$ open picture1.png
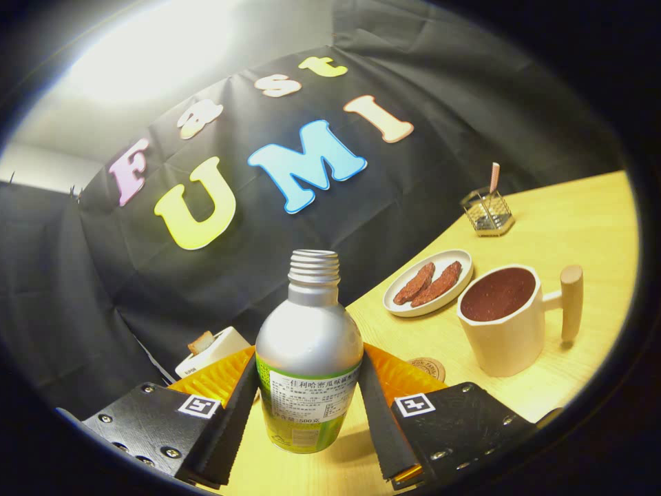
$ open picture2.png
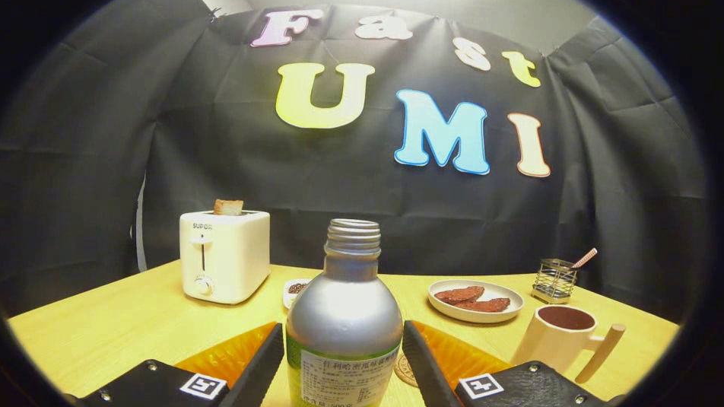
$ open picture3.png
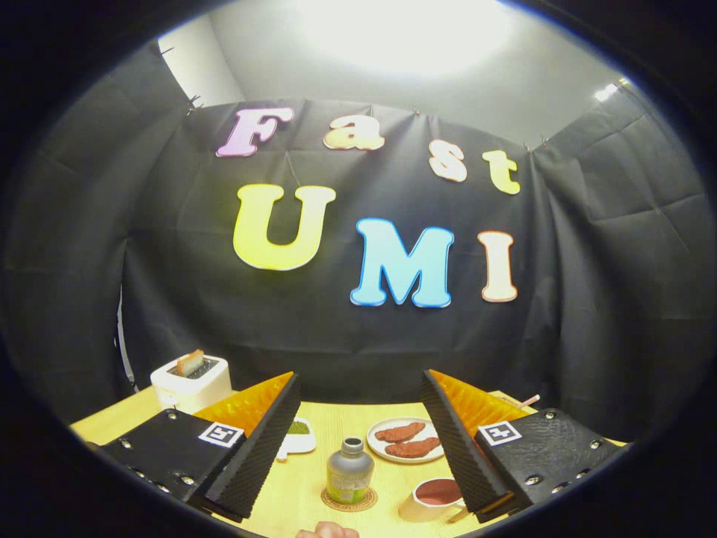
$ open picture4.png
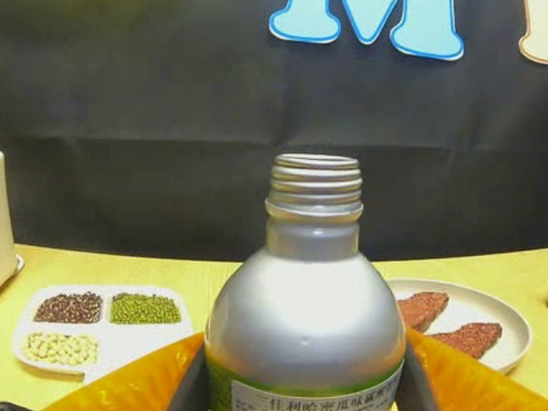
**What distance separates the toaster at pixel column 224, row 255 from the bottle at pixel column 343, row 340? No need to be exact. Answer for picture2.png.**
30 cm

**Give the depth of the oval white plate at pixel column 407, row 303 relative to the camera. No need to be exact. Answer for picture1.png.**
It's 40 cm away.

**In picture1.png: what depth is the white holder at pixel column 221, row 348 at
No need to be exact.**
It's roughly 35 cm from the lens.

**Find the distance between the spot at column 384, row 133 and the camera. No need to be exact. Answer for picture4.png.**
Roughly 58 cm from the viewpoint.

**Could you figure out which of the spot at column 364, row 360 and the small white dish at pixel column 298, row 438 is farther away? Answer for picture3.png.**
The spot at column 364, row 360 is the more distant one.

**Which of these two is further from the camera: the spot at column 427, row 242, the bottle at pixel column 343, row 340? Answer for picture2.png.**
The spot at column 427, row 242, by depth.

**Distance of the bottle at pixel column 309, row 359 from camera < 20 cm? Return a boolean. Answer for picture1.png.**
True

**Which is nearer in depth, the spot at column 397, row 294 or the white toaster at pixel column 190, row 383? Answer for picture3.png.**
The white toaster at pixel column 190, row 383 is nearer the lens.

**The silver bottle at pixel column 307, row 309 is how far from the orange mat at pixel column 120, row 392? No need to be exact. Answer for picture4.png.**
Somewhere around 6 cm.

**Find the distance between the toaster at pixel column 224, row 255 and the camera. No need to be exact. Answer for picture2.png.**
About 32 cm.

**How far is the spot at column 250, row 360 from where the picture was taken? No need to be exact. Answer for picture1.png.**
It's 11 cm away.

